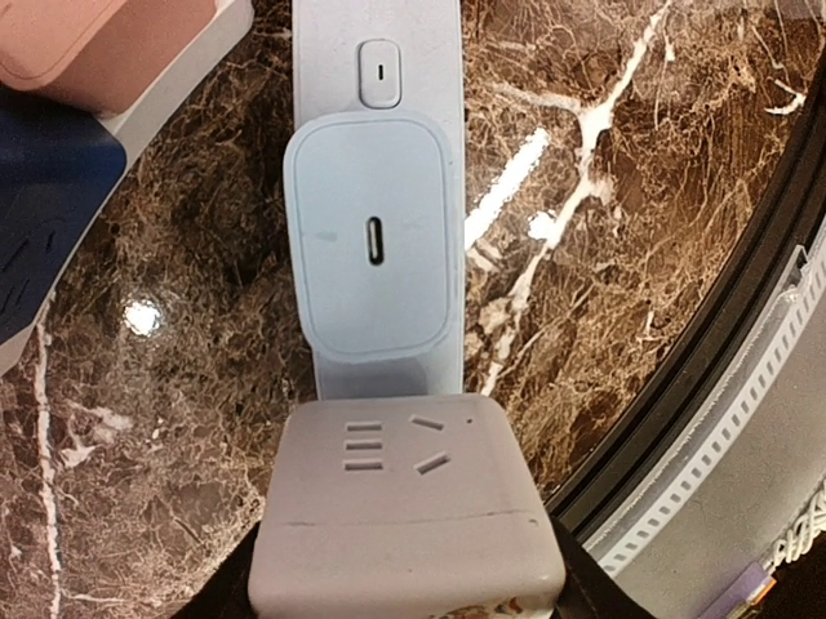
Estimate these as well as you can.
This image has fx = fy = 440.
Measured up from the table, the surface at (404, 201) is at 2.7 inches.
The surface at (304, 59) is 1.1 inches above the table.
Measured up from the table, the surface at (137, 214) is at 0.0 inches.
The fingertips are 2.9 inches off the table.
